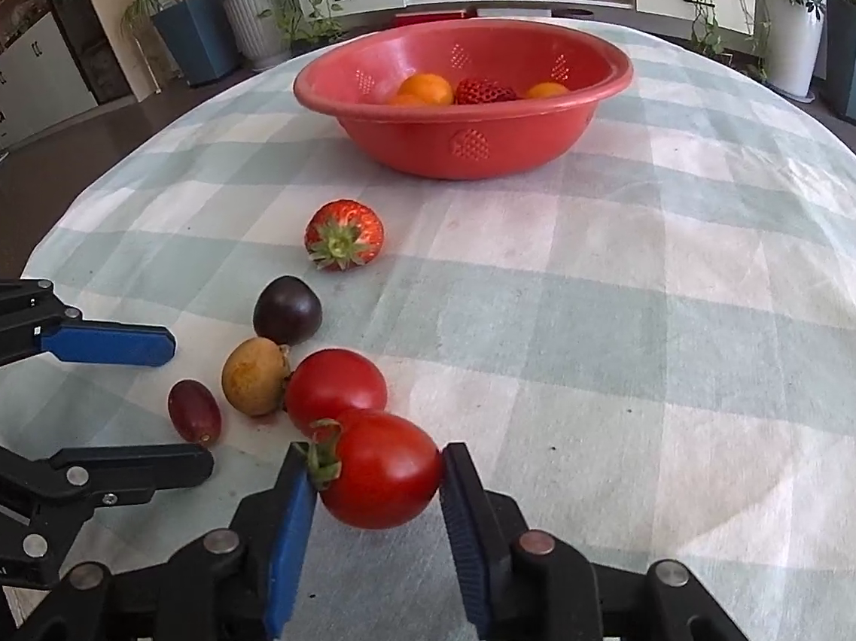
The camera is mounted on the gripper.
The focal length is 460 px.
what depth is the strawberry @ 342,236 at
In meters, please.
approximately 0.189 m

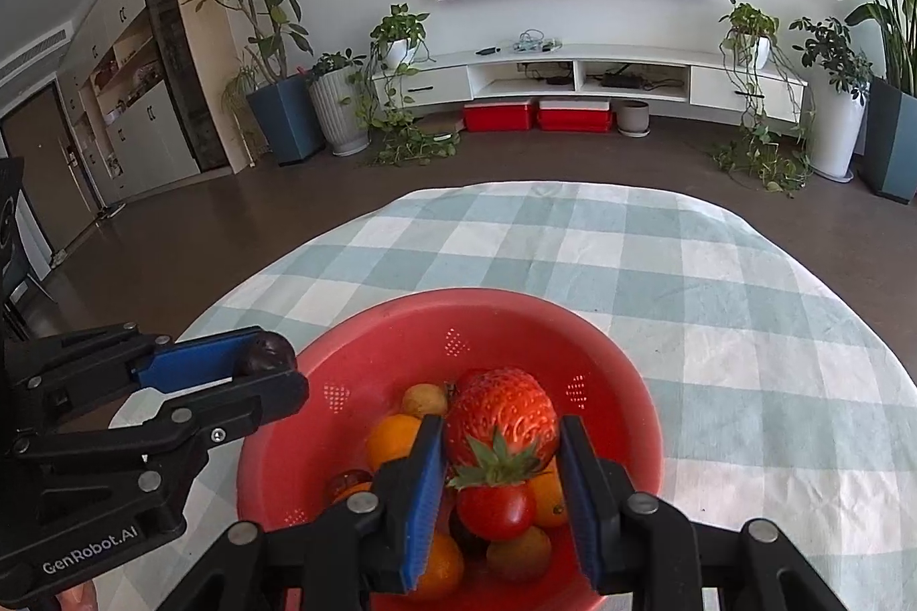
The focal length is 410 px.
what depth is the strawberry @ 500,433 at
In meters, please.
approximately 0.103 m

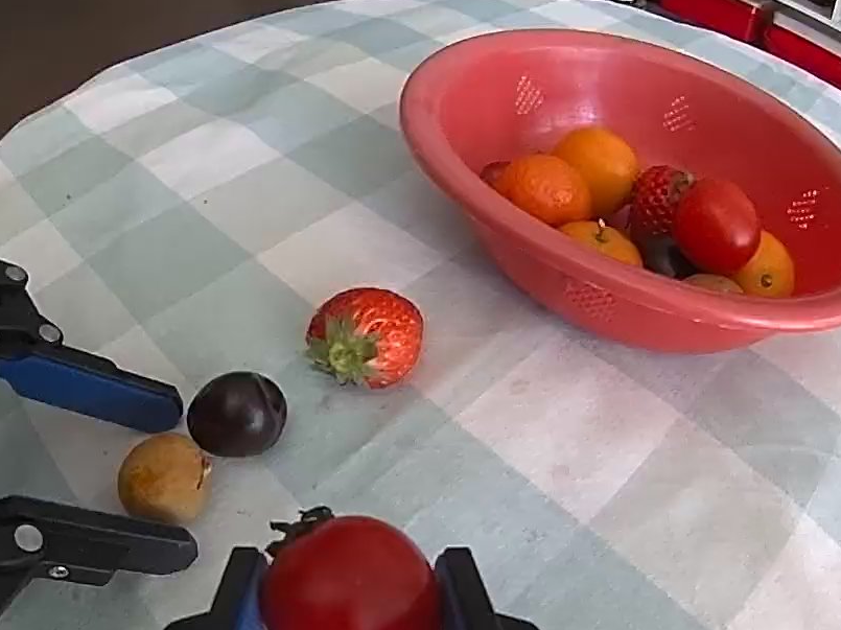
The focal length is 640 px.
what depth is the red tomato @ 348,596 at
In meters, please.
approximately 0.102 m

